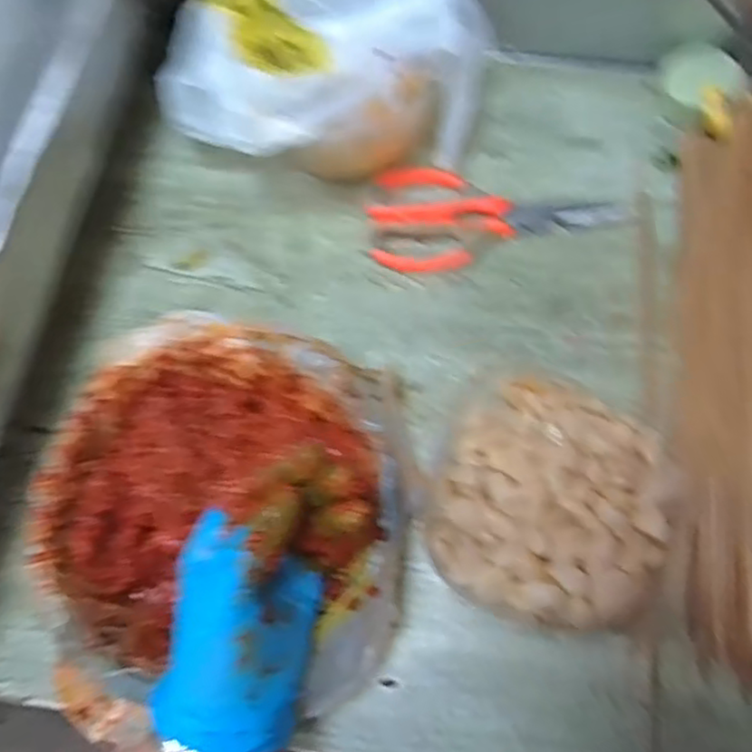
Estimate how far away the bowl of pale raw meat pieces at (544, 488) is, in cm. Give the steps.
Edge pixels: (549, 376), (549, 628)
Real size ~ 15.5 cm
Apparent size = 628 - 376 = 252 px
Focal length ~ 660 px
Depth = focal length * real size / apparent size = 660 * 15.5 / 252 = 40.6 cm
